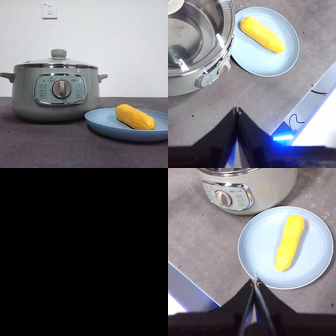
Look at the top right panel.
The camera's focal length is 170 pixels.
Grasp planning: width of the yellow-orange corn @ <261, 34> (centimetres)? Approximately 4.4cm.
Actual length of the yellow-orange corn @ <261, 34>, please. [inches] Approximately 5.3in.
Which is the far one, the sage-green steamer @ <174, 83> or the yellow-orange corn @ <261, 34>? The yellow-orange corn.
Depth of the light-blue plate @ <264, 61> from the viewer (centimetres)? Approximately 44.2cm.
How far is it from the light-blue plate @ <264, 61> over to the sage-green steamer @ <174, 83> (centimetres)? Approximately 24.5cm.
